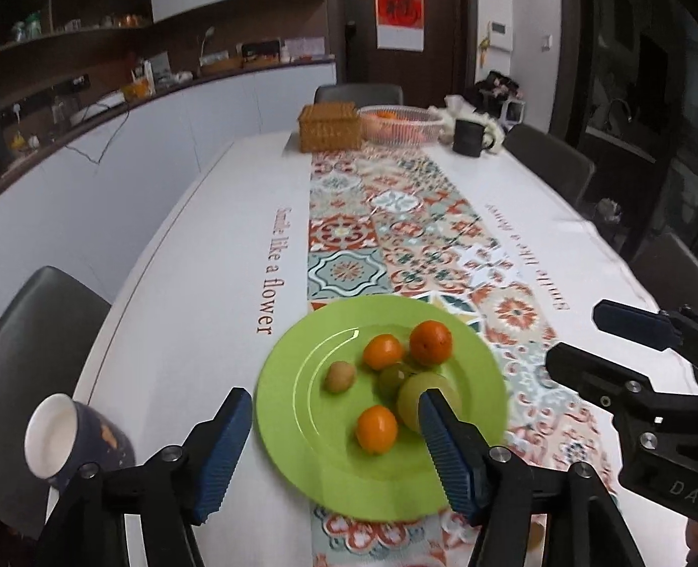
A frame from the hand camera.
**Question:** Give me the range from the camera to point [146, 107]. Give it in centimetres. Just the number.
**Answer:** 103.0

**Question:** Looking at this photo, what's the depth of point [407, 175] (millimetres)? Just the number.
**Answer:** 628

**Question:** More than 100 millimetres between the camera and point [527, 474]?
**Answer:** No.

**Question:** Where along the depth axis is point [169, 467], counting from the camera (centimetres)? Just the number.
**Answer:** 6.4

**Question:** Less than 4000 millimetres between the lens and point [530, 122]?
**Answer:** Yes.

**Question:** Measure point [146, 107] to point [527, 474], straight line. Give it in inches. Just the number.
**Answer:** 64.1

